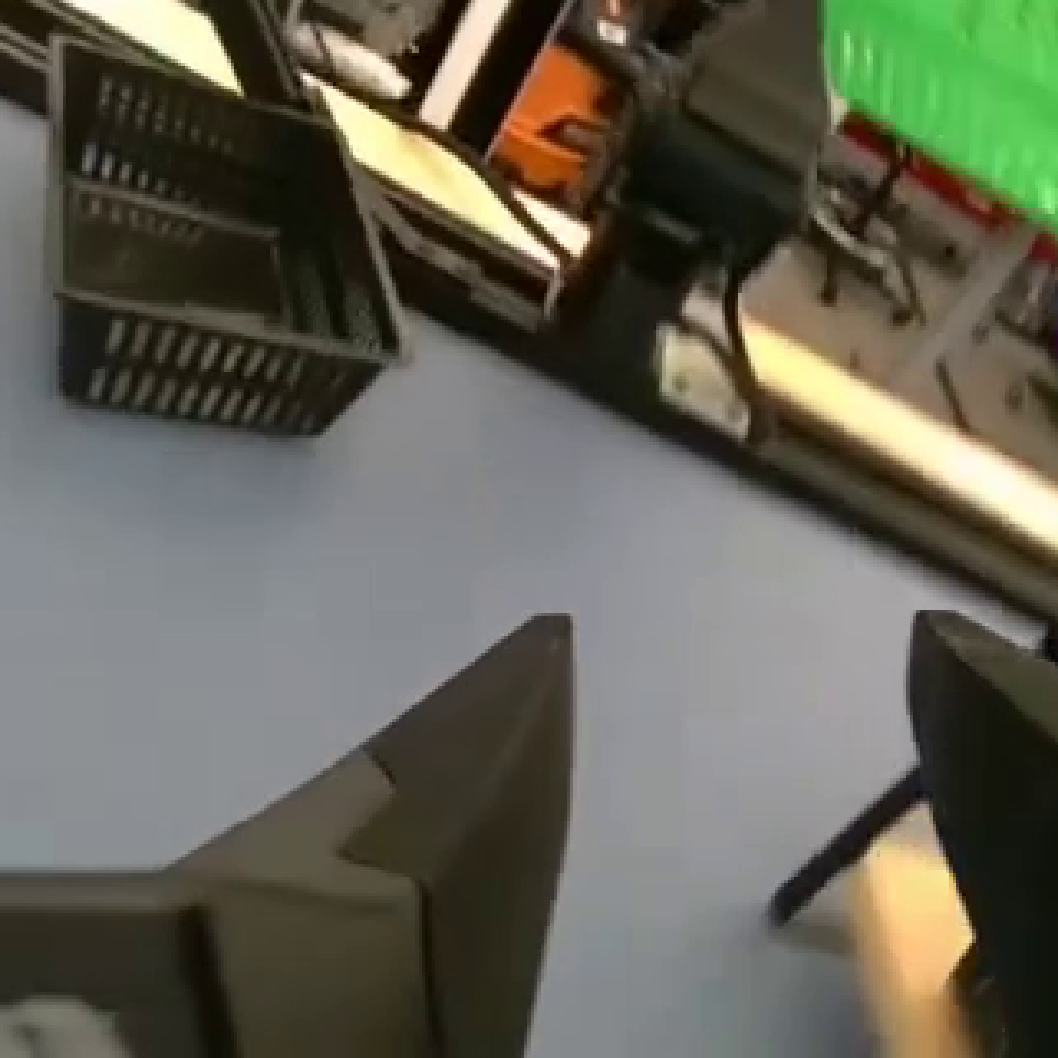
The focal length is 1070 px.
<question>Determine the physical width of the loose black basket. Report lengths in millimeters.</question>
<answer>117 mm</answer>
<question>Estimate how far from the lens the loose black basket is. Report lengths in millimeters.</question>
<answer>429 mm</answer>
